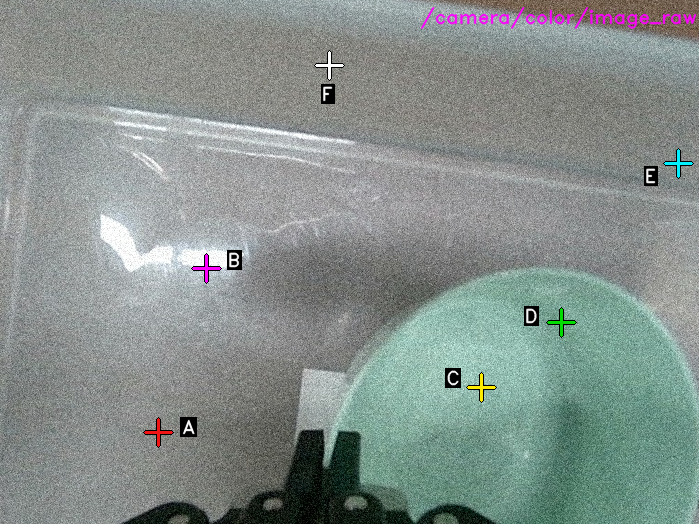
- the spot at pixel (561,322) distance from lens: 19.6 cm
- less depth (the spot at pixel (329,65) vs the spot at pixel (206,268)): the spot at pixel (329,65)
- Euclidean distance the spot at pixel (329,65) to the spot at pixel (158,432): 15.5 cm
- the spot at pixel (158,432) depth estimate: 21.5 cm
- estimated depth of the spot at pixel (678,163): 19.4 cm
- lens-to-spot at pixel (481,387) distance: 21.2 cm
